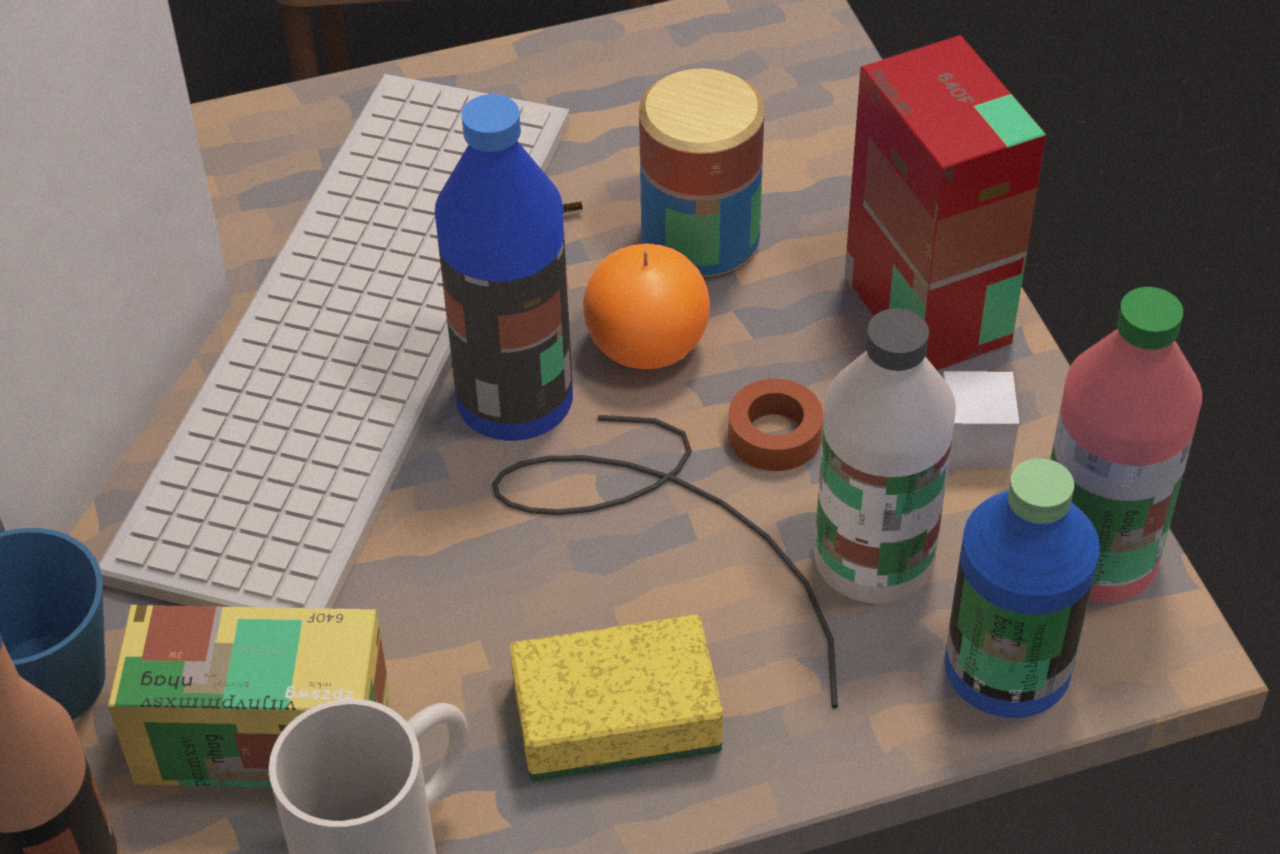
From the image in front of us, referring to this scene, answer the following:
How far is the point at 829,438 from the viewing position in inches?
45.04

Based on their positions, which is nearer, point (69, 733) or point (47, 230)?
point (69, 733)

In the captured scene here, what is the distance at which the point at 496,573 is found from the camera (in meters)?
1.23

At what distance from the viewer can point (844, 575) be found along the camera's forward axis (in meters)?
1.21

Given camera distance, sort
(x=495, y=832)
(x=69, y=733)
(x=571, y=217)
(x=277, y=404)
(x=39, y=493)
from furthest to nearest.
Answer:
(x=571, y=217), (x=277, y=404), (x=39, y=493), (x=495, y=832), (x=69, y=733)

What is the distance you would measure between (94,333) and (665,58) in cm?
47.6

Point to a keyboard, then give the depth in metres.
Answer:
(316, 376), 1.307 metres

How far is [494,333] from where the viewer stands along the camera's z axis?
1227mm

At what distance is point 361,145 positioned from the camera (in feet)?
4.72

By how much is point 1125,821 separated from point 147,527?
3.960ft

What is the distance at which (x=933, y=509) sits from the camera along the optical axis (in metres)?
1.17

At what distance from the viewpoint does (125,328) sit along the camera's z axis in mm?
1251

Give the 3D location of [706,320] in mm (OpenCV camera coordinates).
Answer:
(39, -62, 1308)

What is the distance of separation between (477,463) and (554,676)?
18.3 centimetres

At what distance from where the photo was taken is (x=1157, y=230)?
2.67 meters

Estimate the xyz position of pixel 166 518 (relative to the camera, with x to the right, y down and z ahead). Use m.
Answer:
(-0.262, 0.051, 1.239)

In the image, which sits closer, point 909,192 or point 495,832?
point 495,832

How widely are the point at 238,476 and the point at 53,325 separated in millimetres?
142
